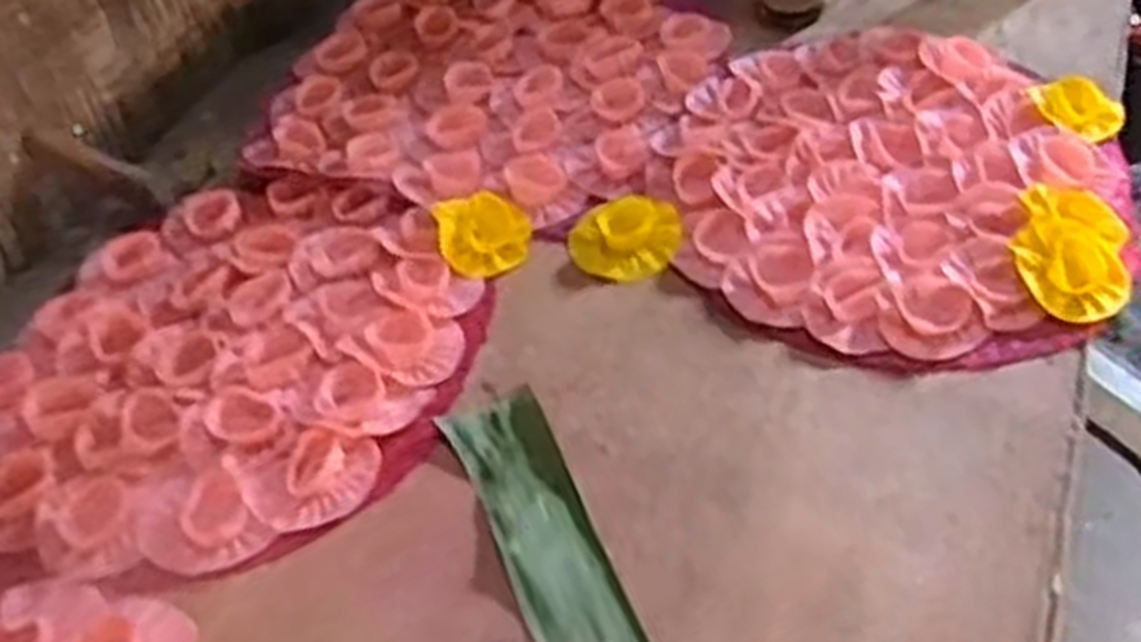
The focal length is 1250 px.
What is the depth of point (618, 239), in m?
0.858
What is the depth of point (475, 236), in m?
0.857
